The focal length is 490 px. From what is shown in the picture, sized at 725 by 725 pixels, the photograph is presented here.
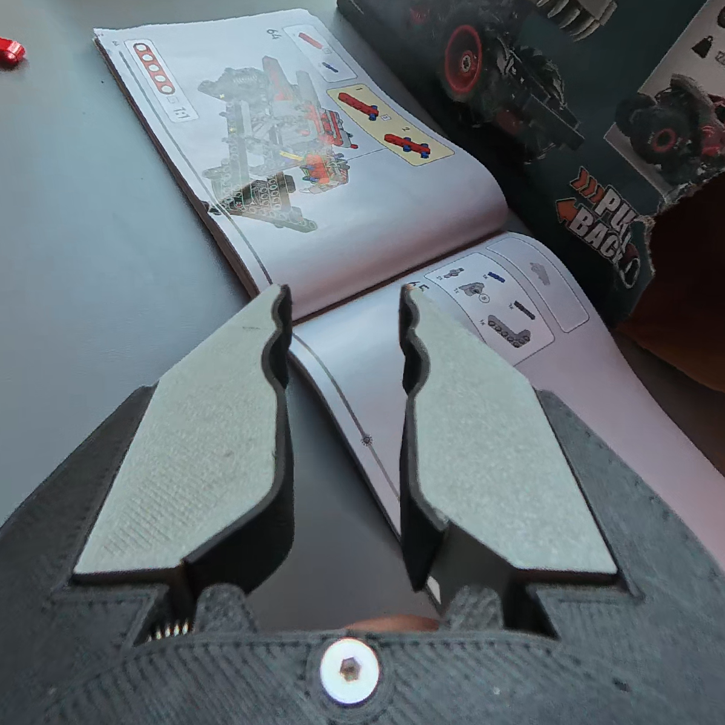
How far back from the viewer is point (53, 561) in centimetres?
6.4

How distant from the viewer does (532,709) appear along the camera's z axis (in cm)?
5.0

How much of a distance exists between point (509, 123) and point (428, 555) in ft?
0.694

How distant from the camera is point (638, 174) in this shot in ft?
0.600

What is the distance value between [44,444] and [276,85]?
20.3 centimetres

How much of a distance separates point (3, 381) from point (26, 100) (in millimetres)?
143

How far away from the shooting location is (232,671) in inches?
2.01

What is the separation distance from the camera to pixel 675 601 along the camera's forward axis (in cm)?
6.3

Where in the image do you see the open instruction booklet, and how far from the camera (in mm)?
(302, 158), 220 mm

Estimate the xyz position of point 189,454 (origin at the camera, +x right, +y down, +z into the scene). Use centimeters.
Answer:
(-2.8, 1.4, 8.0)

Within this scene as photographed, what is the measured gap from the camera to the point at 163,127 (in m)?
0.215

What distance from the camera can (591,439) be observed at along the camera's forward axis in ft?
0.282

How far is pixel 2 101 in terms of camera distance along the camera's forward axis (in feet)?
0.690

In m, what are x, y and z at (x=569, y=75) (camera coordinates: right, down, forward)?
(0.081, -0.115, 0.190)
